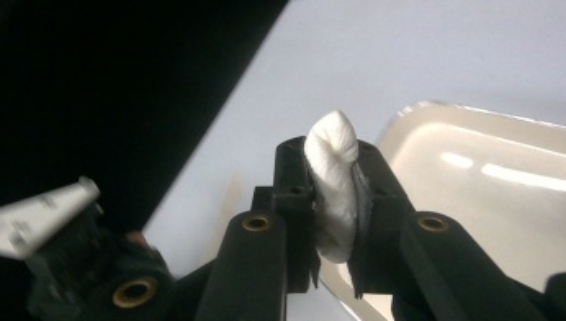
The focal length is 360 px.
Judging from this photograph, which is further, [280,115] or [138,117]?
[138,117]

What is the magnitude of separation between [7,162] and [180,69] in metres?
0.498

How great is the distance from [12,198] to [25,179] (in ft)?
0.206

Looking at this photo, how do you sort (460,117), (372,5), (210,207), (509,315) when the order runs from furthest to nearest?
(210,207) → (372,5) → (460,117) → (509,315)

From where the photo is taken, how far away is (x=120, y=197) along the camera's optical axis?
103.8 cm

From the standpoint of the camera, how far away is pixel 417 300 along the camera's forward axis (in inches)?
3.01

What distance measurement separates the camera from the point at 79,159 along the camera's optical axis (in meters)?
0.968

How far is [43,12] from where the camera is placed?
2.770ft

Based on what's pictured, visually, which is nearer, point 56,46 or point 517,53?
point 517,53

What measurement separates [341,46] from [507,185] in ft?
0.800

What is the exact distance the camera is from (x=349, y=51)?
14.80 inches

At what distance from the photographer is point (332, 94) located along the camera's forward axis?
0.363 m

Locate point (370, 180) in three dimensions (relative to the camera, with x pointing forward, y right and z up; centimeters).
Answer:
(8.8, 2.2, -0.5)

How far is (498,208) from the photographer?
0.668ft

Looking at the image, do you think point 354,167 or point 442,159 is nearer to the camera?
point 354,167

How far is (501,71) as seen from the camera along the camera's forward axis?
241 millimetres

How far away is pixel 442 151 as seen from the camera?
0.245m

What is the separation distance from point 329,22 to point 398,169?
0.808ft

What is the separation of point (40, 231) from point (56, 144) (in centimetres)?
85.2

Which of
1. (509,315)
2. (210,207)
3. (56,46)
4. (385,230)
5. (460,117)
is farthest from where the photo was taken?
(56,46)

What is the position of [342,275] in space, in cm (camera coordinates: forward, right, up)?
(25.6, 4.3, -8.2)

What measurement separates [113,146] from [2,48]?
336 millimetres

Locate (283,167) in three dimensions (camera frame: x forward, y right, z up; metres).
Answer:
(0.097, 0.000, -0.002)
